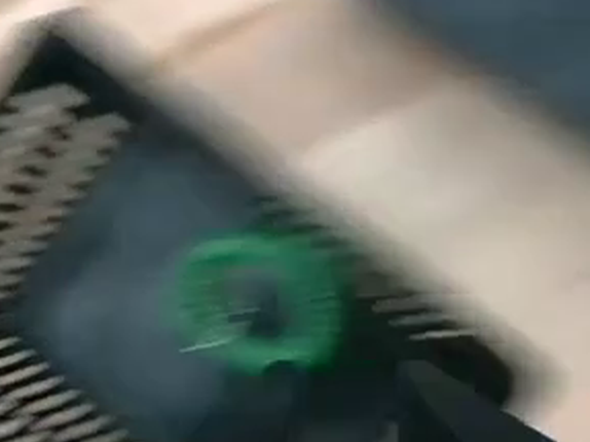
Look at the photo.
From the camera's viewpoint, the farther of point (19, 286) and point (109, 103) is point (19, 286).
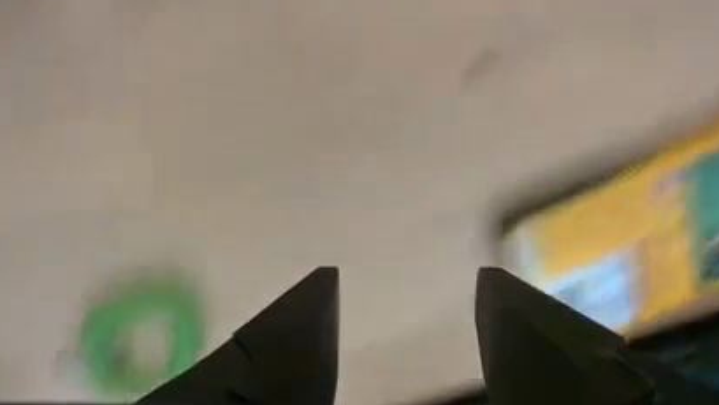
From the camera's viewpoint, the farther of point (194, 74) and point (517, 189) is point (517, 189).
